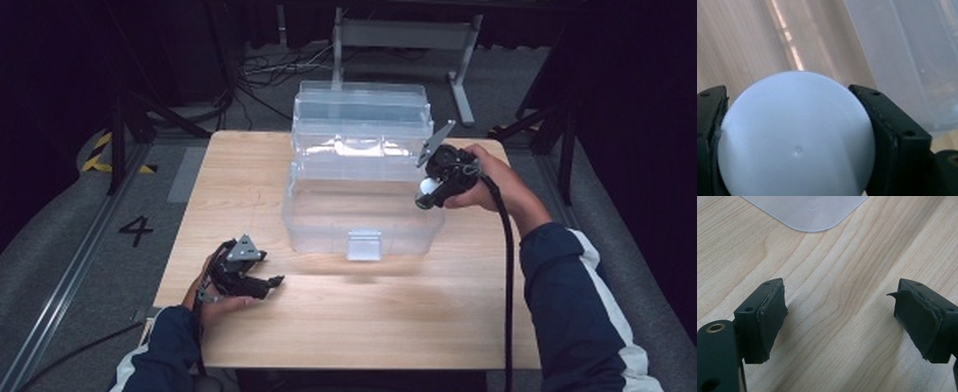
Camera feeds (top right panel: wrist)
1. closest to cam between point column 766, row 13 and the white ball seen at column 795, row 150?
white ball seen at column 795, row 150
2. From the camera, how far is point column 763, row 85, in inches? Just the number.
3.2
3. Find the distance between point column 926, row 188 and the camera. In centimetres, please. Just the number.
7.9
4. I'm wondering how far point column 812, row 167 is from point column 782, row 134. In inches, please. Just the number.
0.4
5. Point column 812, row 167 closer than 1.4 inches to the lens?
no
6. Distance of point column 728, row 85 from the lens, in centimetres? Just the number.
23.9
